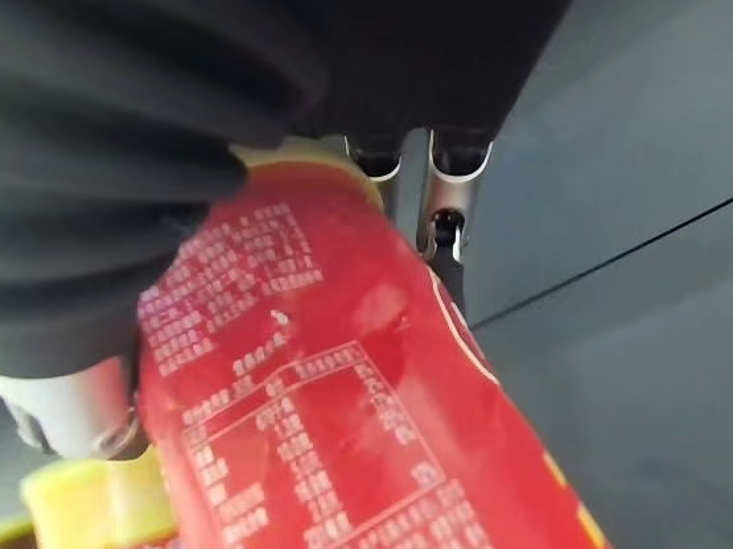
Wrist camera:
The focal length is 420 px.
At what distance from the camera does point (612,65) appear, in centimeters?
around 32.8 centimeters

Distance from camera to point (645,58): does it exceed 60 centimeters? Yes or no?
no

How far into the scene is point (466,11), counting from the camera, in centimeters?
around 6.3 centimeters

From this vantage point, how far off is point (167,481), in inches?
around 2.9 inches

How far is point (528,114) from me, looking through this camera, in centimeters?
around 34.7 centimeters

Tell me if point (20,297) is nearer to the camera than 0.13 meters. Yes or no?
yes

